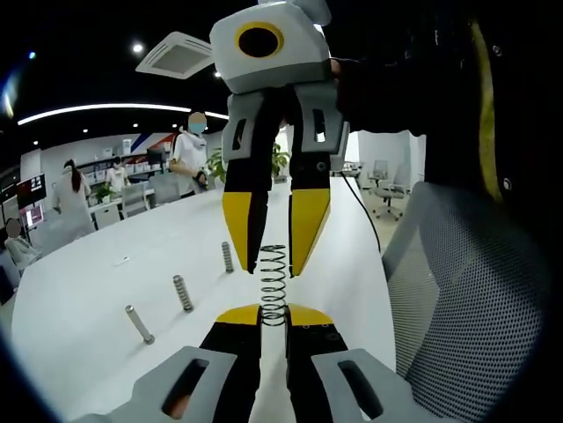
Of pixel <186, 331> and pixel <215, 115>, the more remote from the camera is pixel <215, 115>.
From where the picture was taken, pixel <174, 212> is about 856 millimeters away.
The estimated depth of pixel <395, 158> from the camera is 3965 millimeters.
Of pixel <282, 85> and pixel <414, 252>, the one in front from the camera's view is pixel <282, 85>.
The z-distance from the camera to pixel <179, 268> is 339 millimeters.
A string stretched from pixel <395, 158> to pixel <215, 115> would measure 5333 millimeters.
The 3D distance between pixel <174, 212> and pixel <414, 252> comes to 973 millimeters.
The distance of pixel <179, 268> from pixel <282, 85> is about 365 millimeters.
